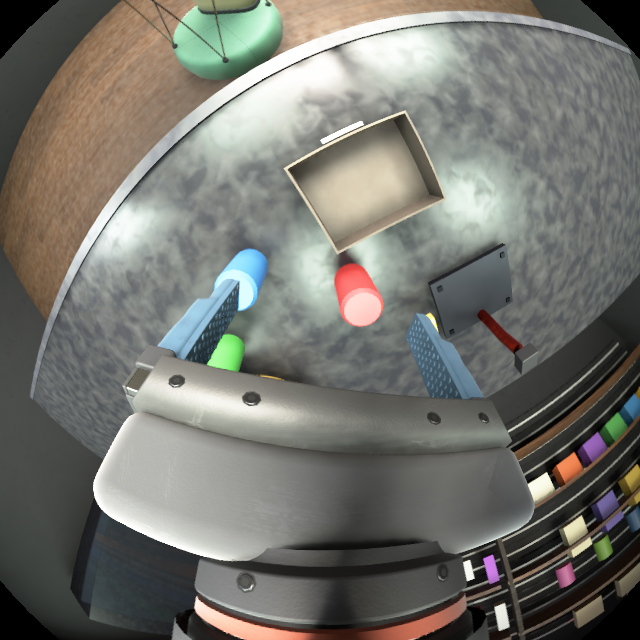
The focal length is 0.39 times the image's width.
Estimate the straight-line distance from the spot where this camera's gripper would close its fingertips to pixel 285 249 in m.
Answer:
0.262

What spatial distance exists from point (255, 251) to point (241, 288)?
96 millimetres

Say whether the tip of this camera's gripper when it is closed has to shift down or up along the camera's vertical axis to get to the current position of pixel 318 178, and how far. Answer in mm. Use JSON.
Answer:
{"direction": "up", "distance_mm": 187}

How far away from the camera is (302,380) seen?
541 millimetres

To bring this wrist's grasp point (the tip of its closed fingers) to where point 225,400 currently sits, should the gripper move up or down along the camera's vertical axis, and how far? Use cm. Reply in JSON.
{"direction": "down", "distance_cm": 2.6}

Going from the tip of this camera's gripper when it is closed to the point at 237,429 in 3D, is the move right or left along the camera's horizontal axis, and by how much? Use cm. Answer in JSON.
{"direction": "left", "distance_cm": 2.3}

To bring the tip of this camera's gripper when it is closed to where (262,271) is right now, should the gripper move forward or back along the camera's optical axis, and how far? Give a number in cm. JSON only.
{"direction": "forward", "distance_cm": 19.7}

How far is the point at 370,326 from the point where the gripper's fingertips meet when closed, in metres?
0.331

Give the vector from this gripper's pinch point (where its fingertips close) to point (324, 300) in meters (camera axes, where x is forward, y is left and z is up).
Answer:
(0.284, -0.003, 0.028)

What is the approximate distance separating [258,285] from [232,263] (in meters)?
0.050

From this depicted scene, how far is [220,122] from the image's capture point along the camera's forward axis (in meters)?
0.266

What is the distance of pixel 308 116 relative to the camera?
27.3cm

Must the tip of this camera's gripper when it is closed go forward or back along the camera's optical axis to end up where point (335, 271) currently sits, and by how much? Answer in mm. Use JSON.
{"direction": "forward", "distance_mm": 256}

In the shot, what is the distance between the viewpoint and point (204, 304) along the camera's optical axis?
111 millimetres

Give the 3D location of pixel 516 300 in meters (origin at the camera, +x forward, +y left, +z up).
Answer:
(0.451, -0.457, 0.045)

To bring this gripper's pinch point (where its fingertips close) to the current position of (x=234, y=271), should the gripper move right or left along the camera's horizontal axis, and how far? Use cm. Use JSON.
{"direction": "left", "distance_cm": 11.2}

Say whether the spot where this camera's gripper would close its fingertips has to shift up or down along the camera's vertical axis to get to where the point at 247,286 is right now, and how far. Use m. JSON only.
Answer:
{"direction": "up", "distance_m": 0.036}

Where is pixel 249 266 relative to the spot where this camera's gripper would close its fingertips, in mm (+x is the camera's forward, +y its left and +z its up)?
(167, 100, 66)

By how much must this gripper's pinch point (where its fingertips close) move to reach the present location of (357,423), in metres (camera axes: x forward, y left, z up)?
(-0.095, -0.004, -0.032)

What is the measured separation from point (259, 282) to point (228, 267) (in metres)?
0.047
